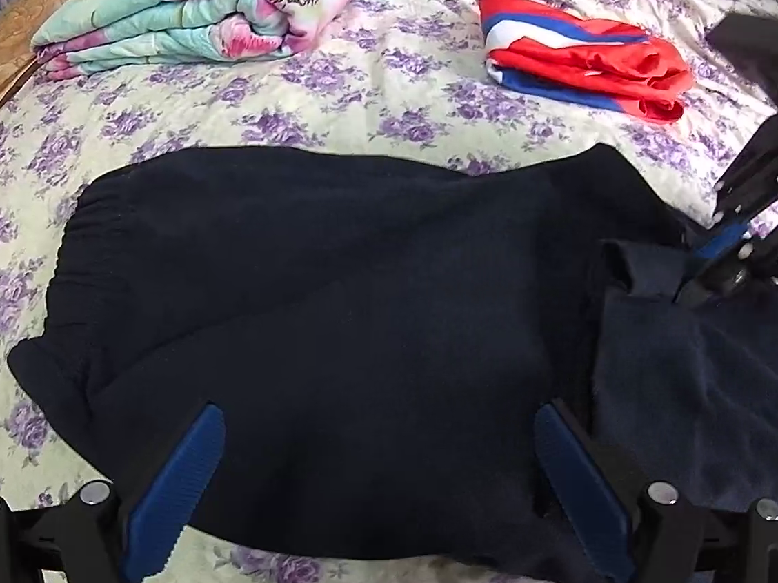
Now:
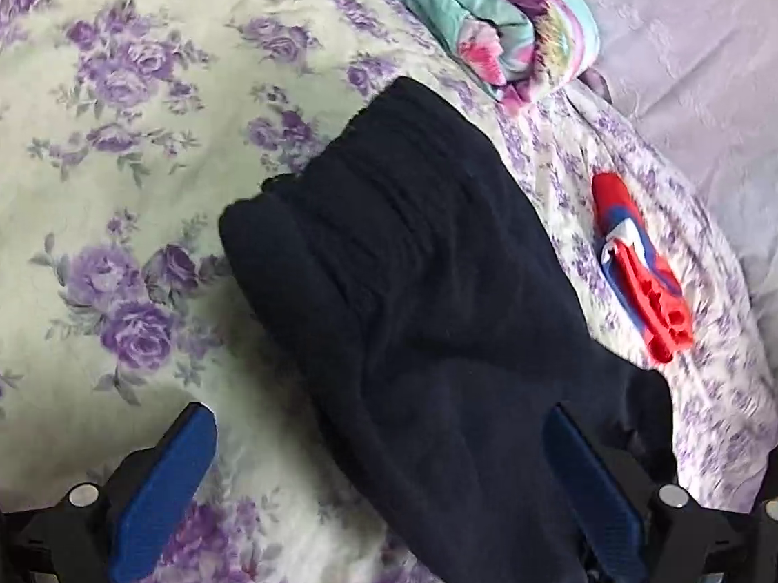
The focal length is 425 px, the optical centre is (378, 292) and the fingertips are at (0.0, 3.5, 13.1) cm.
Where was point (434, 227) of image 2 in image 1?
[111, 276]
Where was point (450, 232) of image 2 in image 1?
[125, 266]
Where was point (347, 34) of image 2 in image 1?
[120, 149]
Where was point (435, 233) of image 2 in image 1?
[112, 279]
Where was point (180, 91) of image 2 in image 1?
[33, 295]
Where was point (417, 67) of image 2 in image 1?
[180, 116]
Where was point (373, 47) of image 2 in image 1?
[142, 138]
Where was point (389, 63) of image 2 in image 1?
[152, 140]
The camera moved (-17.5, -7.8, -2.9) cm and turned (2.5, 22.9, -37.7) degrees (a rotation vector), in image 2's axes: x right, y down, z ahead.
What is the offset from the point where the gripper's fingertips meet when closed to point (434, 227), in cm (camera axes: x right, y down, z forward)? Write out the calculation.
Same point in image 1: (111, 276)
Lens distortion: too large to triangulate
Depth: about 14.7 cm
Right of the camera = (x - centre x) * depth / focal length = (434 - 378) * 14.7 / 425 = 1.9 cm
Down from the camera = (y - centre y) * depth / focal length = (227 - 292) * 14.7 / 425 = -2.2 cm
From the fingertips = (right, down, depth) - fingertips = (1.9, -2.2, 14.7) - (0.0, 3.5, 13.1) = (1.9, -5.7, 1.6) cm
If I closed now, would that point be between the fingertips? no
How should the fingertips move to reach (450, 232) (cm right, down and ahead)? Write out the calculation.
Same point in image 1: (125, 266)
Lens distortion: too large to triangulate
Depth: about 15.1 cm
Right of the camera = (x - centre x) * depth / focal length = (450 - 378) * 15.1 / 425 = 2.6 cm
Down from the camera = (y - centre y) * depth / focal length = (232 - 292) * 15.1 / 425 = -2.1 cm
From the fingertips = (right, down, depth) - fingertips = (2.6, -2.1, 15.1) - (0.0, 3.5, 13.1) = (2.6, -5.6, 2.0) cm
If I closed now, would that point be between the fingertips? no
